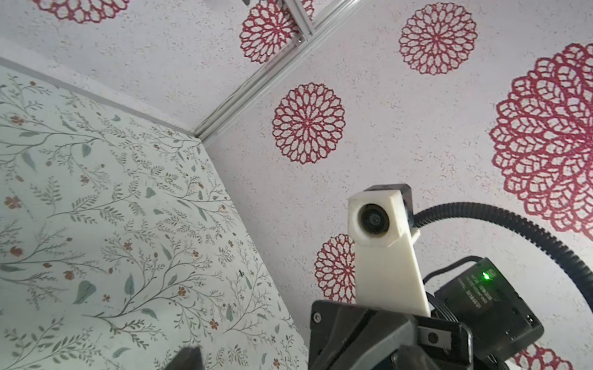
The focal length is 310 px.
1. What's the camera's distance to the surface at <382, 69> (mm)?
approx. 764 mm
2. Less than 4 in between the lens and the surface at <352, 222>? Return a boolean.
false
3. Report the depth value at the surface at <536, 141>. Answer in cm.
approx. 65.0 cm
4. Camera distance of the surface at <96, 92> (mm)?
approx. 621 mm
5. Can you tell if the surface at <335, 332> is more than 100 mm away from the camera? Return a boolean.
true
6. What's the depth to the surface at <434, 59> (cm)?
approx. 72.6 cm
